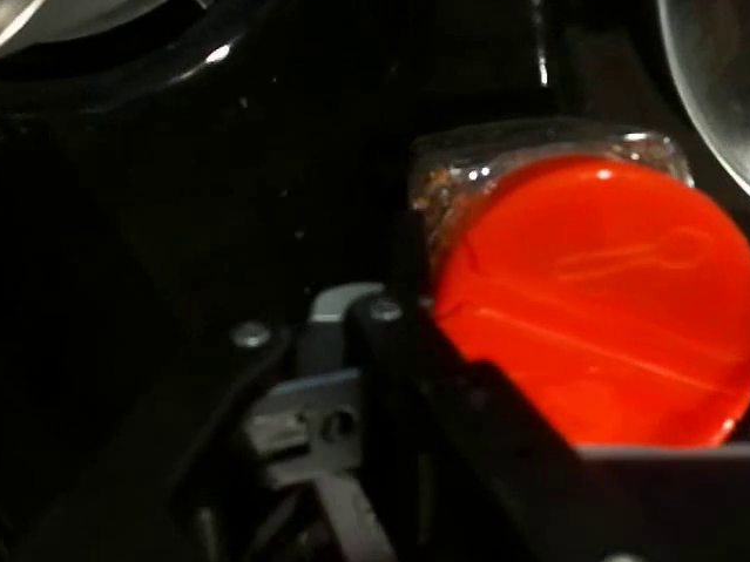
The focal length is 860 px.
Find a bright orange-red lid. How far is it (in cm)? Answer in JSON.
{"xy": [601, 291], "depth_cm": 14.2}
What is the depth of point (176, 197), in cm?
31.2
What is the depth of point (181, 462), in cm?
9.1
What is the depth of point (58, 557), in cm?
7.9
